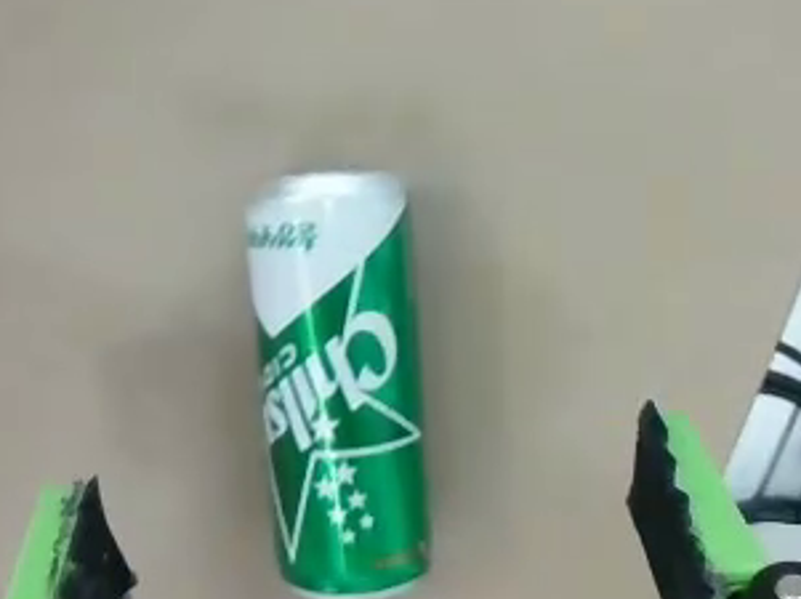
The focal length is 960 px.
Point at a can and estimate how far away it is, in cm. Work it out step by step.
Location: (325, 232)
Endpoints: (263, 392), (419, 381)
Apparent size = √((419 − 263)² + (392 − 381)²) = 156 px
True size ≈ 4.9 cm
Distance = focal length × true size / apparent size = 960 × 4.9 / 156 = 30.2 cm
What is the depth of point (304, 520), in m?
0.299
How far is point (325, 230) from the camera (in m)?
0.290
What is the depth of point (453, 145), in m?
0.334
